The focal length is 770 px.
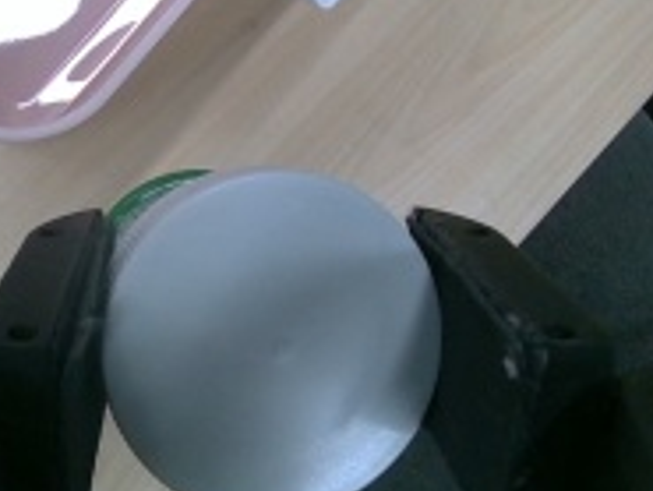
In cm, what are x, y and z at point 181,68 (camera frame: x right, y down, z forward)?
(-5.6, -6.9, 29.1)

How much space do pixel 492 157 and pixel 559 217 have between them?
0.379ft

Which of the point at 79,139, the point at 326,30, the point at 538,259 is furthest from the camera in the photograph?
the point at 538,259

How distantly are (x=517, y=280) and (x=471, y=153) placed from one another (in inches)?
10.29

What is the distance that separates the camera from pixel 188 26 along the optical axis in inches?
11.45

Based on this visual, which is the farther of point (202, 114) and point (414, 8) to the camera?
point (414, 8)

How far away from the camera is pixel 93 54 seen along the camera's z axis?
0.28 meters

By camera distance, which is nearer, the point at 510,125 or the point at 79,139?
the point at 79,139

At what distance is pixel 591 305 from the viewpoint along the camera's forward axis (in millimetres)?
457

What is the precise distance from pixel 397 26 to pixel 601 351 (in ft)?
0.88

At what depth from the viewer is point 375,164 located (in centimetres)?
32.6

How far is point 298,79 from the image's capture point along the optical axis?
1.018ft

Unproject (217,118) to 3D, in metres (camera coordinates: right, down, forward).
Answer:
(-0.043, -0.050, 0.298)

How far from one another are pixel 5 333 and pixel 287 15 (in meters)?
0.26

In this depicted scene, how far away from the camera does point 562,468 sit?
0.08 m

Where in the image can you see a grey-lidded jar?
[270,337]

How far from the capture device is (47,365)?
69mm

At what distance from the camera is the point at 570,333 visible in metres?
0.08
